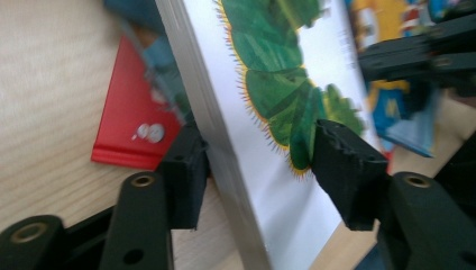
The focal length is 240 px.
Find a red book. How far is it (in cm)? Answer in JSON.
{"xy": [139, 127], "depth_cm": 12.9}
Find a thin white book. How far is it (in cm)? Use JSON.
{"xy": [265, 52], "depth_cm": 9.4}
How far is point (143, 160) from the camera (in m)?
0.13
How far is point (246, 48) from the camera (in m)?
0.09
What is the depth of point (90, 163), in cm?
12.8
